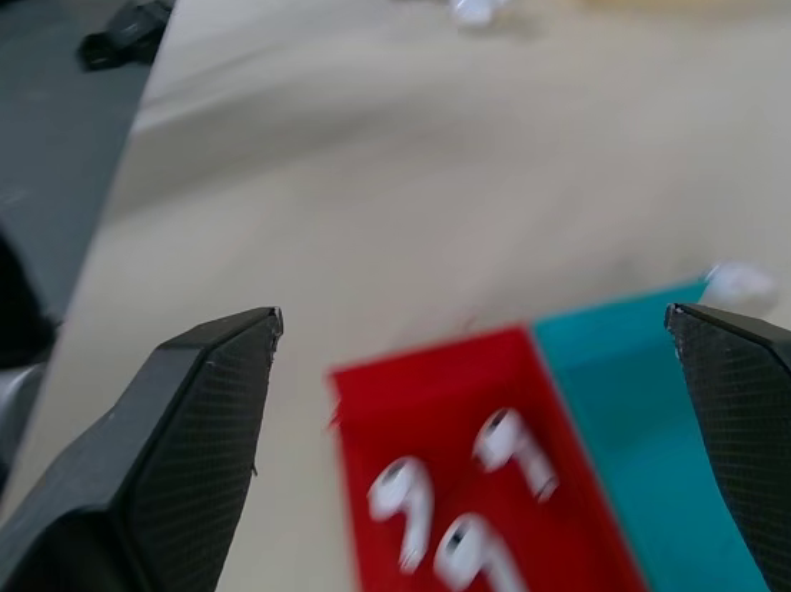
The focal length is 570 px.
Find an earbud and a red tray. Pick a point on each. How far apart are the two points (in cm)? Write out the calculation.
Earbud: at (472, 548), depth ~ 16.8 cm
Red tray: at (501, 369), depth ~ 20.9 cm
Offset across the image ~ 4.8 cm
Depth offset = 20.9 - 16.8 = 4.1 cm
Total distance = sqrt(offset across the image**2 + depth offset**2) = sqrt(4.8**2 + 4.1**2) = 6.3 cm
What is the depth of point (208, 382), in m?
0.071
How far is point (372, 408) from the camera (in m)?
0.200
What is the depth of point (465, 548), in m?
0.169
